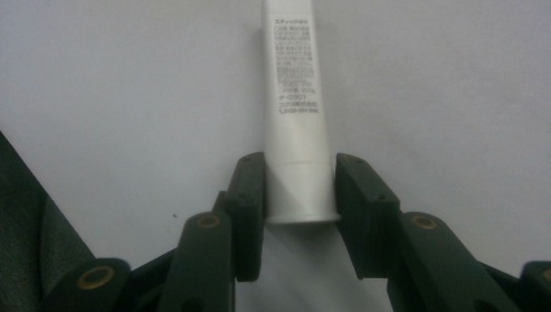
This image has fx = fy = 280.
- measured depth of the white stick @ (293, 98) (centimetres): 8.7
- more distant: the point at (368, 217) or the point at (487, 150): point at (487, 150)
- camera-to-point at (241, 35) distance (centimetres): 12.7
